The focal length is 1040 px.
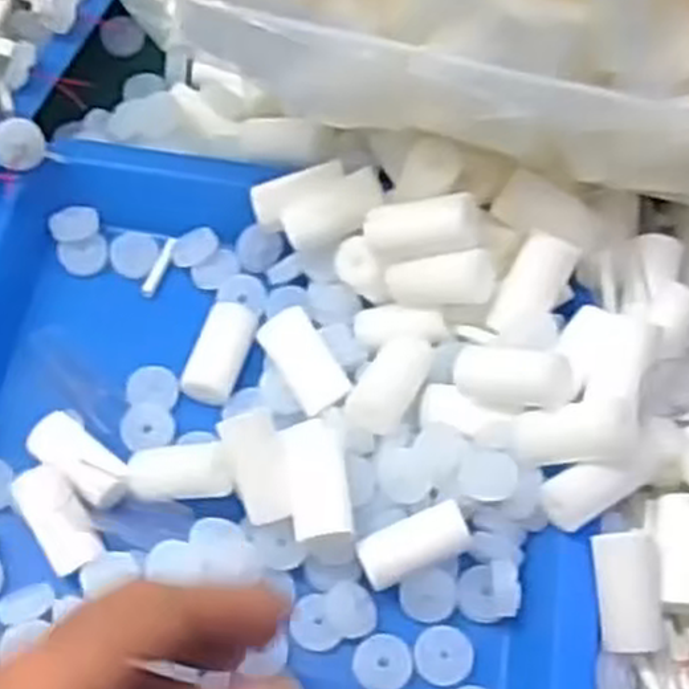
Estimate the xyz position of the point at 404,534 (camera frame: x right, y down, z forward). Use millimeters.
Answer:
(22, 68, 369)

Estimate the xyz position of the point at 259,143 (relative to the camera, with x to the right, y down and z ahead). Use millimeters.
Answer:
(-38, -87, 474)

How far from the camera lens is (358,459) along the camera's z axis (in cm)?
39.4

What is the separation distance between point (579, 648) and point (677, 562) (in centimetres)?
4.9

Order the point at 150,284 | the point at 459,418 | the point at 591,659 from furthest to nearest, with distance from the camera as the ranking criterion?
1. the point at 150,284
2. the point at 459,418
3. the point at 591,659

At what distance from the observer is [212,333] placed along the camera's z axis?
431 mm

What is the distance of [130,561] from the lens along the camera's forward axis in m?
0.372

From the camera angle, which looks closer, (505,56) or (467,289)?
(505,56)

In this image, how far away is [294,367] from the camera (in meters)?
0.407

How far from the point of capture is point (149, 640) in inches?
10.48

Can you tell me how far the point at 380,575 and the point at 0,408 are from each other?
17.2 cm

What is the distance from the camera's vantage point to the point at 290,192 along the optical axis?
0.433 metres

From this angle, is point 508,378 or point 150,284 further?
point 150,284

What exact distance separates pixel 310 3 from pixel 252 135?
11.9cm

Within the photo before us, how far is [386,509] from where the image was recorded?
0.387m

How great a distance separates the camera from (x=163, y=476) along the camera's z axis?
1.266 ft

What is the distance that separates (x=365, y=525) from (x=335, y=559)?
1.7 centimetres

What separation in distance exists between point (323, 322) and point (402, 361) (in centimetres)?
4.7

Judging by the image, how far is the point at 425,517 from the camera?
0.371 meters

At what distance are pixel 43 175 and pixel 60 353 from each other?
0.080 metres

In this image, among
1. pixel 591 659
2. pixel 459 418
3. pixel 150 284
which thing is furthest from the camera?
pixel 150 284

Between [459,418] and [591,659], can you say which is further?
[459,418]

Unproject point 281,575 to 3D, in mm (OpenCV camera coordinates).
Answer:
(-23, 86, 380)
